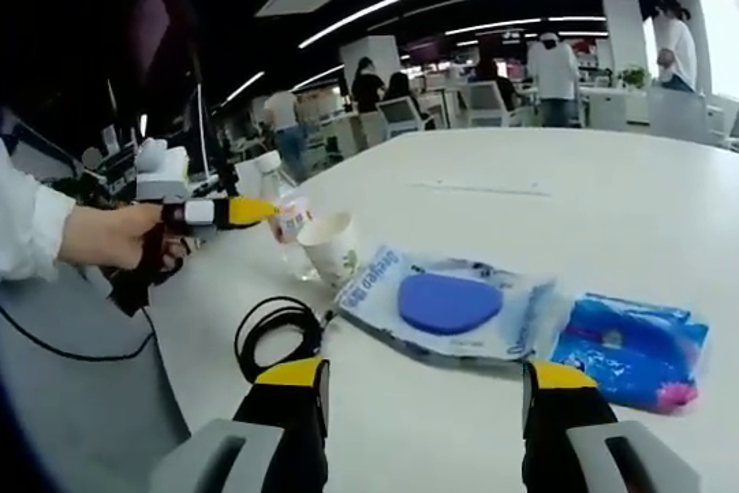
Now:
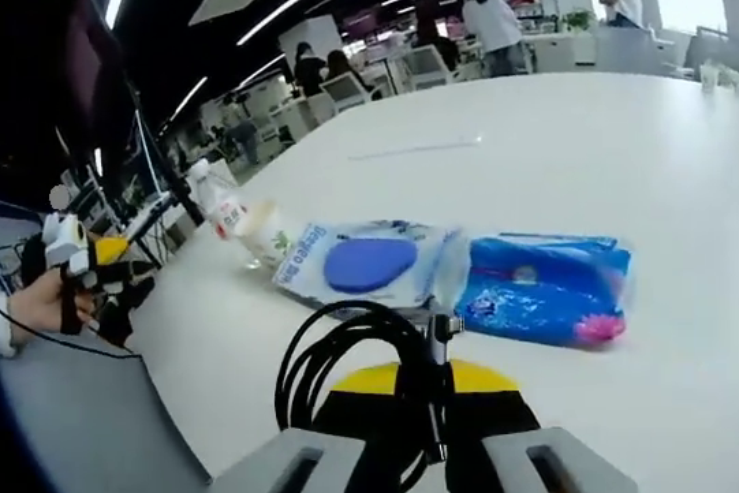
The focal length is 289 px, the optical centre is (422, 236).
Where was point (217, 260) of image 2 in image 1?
[259, 261]
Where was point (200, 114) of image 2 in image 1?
[250, 106]
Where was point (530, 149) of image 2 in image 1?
[605, 210]
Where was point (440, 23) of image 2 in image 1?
[500, 63]
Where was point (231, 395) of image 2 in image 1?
hidden
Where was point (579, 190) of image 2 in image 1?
[652, 259]
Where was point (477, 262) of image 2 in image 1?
[573, 322]
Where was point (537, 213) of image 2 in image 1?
[617, 277]
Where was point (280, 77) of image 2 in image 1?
[335, 88]
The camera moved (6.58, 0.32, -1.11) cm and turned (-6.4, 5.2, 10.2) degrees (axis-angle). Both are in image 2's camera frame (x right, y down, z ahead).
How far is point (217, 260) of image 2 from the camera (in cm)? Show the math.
Same point in image 1: (259, 261)
Lens distortion: too large to triangulate
Depth ≈ 44.4 cm
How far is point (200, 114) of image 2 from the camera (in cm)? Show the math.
Same point in image 1: (250, 106)
Lens distortion: too large to triangulate
Depth ≈ 405.9 cm
